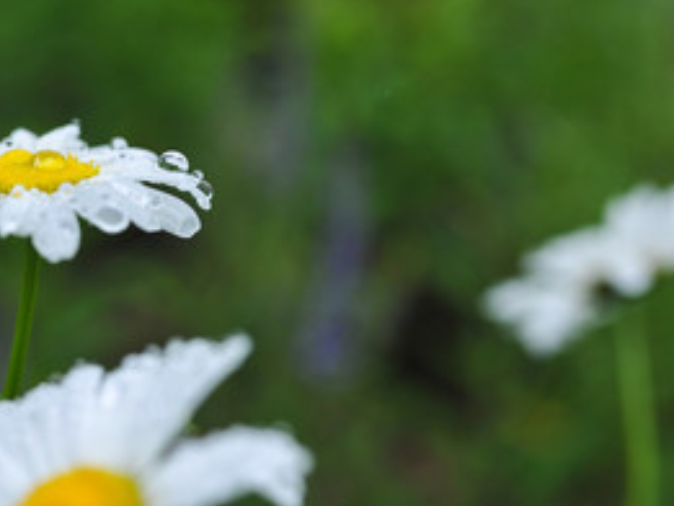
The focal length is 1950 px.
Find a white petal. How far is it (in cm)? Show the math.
Pixel: (231, 471)
Endpoints: (145, 486), (311, 458)
Size in pixels = sqrt((311 - 145)**2 + (486 - 458)**2) = 168 px
Actual size ~ 1.7 cm
Depth = focal length * actual size / size in pixels = 1950 * 1.7 / 168 = 19.7 cm
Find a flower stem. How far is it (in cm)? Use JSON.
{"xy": [636, 478], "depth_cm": 37.8}
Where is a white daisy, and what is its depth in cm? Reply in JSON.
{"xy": [27, 192], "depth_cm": 23.3}
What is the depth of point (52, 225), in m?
0.23
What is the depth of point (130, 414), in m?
0.22
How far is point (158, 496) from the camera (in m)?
0.21
